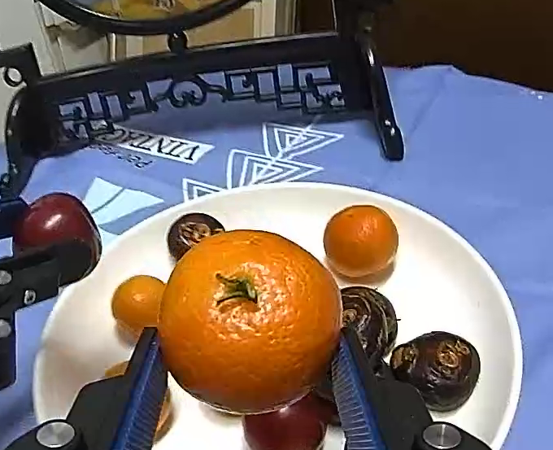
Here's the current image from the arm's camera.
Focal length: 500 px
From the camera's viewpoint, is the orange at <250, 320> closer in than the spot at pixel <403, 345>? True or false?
True
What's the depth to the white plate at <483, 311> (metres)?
~0.255 metres
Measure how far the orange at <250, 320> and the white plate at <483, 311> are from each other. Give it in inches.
~7.7 inches
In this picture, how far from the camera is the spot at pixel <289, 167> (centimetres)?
~43.5 centimetres
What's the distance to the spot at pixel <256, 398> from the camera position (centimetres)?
~10.3 centimetres
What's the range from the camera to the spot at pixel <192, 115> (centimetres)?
~49.1 centimetres
